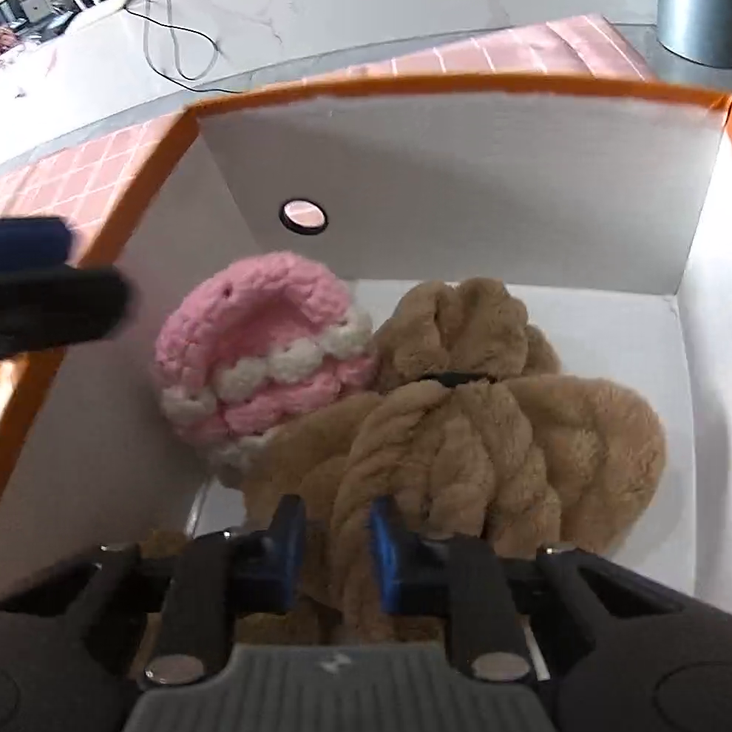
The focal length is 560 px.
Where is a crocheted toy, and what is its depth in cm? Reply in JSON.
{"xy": [268, 341], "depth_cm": 18.6}
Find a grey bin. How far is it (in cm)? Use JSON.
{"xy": [708, 31], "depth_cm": 89.9}
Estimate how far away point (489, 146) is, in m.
0.192
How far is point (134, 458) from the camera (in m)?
0.192
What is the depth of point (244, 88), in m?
1.309
